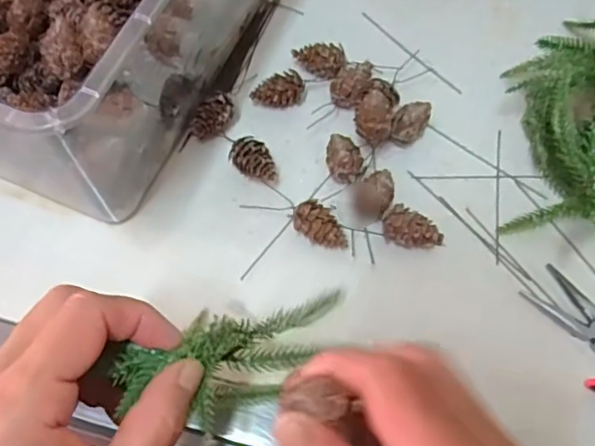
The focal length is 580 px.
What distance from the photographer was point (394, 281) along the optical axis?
35.7cm

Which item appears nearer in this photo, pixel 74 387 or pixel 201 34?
pixel 74 387

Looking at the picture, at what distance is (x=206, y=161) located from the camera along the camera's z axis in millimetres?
387

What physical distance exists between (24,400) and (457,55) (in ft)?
1.23

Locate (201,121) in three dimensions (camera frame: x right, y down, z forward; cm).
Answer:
(-6.3, -6.7, 37.6)

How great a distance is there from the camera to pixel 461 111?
1.348ft

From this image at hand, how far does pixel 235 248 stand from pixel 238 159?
0.185ft

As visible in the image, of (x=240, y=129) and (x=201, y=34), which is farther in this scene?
(x=240, y=129)

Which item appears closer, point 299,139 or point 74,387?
point 74,387

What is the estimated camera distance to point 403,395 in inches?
7.13

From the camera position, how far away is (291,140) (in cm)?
39.4

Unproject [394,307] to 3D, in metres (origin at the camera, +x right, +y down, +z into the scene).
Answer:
(0.058, 0.051, 0.353)

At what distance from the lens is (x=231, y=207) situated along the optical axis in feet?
1.22

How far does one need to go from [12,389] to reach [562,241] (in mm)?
320

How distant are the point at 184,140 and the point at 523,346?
0.25 metres

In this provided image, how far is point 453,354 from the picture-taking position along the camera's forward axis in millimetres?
343

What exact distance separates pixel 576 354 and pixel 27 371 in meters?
0.29

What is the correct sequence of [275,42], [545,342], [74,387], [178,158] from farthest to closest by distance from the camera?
1. [275,42]
2. [178,158]
3. [545,342]
4. [74,387]

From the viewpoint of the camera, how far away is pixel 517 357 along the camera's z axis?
338 millimetres

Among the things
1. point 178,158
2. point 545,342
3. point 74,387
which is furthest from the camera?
point 178,158

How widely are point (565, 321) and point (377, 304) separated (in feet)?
0.35

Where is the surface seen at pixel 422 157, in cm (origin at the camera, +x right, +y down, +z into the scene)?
(8.3, -4.4, 39.3)

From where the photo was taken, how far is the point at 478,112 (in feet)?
1.35
